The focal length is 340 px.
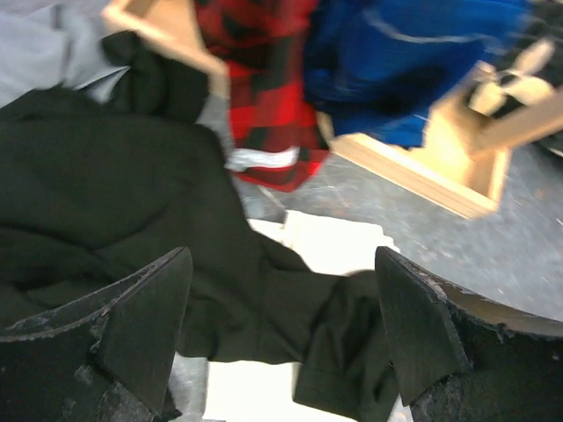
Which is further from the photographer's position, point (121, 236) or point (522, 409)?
point (121, 236)

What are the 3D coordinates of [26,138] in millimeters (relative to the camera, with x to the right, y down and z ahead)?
(-241, -67, 314)

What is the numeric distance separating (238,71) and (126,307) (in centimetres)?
37.5

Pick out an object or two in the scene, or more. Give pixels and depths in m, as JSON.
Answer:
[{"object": "shirt", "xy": [133, 194], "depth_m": 0.360}]

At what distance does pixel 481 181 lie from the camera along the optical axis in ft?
1.66

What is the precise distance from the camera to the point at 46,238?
0.32 m

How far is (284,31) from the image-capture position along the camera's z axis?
178mm

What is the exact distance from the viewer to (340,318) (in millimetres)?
400

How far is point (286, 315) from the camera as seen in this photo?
0.39 m

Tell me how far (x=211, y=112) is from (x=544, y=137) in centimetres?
52.5

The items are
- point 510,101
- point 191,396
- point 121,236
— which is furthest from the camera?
point 510,101

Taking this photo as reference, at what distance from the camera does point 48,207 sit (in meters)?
0.32

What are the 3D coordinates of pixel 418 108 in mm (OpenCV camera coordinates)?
(86, -67, 225)

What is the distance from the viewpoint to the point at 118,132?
0.36 metres

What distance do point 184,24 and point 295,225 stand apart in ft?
1.05

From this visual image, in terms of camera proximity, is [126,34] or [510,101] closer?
[126,34]

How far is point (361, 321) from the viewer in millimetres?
402

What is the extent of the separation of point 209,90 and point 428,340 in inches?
17.15
